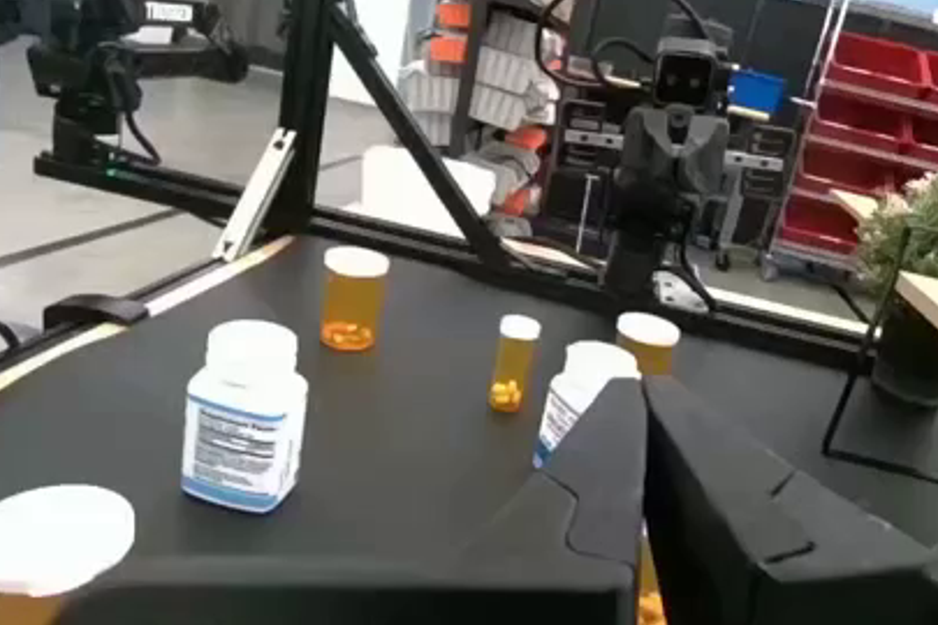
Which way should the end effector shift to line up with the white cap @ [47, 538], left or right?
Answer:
Left.
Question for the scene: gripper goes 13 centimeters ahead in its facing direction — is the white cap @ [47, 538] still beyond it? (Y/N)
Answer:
N.
